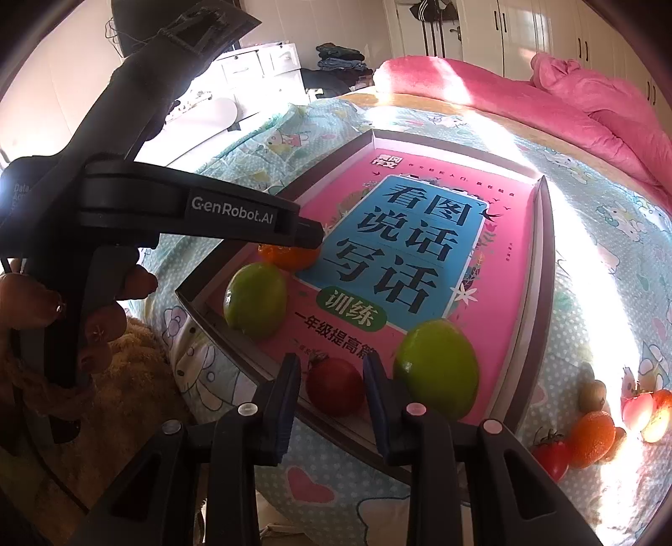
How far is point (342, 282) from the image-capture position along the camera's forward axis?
182 millimetres

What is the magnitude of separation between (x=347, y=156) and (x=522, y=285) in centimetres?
23.0

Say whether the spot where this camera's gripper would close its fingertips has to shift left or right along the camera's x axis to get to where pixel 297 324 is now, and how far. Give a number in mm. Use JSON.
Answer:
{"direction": "left", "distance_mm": 25}

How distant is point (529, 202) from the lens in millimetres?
199

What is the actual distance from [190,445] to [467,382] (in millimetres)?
110

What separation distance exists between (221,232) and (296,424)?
4.58 inches

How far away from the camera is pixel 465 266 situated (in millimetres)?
171

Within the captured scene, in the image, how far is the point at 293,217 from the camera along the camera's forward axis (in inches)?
3.75

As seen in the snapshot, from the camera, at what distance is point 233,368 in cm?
16.8

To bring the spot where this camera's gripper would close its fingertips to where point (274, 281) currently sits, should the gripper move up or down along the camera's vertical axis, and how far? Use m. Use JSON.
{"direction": "up", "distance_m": 0.044}

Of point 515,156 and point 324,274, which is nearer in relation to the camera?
point 324,274

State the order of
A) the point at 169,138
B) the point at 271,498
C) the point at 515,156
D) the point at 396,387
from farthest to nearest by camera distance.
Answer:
the point at 169,138, the point at 515,156, the point at 271,498, the point at 396,387

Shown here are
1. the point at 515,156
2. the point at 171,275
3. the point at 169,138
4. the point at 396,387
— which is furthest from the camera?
the point at 169,138

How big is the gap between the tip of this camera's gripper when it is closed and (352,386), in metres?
0.019

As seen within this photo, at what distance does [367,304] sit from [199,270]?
129 millimetres

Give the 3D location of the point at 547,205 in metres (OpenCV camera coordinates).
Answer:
(0.194, -0.080, 0.163)

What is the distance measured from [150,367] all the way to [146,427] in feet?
0.170

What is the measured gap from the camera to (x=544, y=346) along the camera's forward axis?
0.328 ft

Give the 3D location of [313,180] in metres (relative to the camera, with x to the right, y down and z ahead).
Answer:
(-0.020, -0.117, 0.247)

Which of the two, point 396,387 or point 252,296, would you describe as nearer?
point 396,387

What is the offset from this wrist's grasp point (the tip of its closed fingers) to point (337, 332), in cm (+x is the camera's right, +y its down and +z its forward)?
(0.2, -1.3, 3.1)

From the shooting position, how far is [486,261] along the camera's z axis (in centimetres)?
17.0

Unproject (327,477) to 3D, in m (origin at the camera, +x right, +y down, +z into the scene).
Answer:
(-0.003, 0.102, 0.117)

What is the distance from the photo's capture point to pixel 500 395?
0.113 meters

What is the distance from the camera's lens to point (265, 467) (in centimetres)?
13.0

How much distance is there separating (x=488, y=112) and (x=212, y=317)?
0.763 meters

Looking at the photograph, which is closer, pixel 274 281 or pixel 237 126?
pixel 274 281
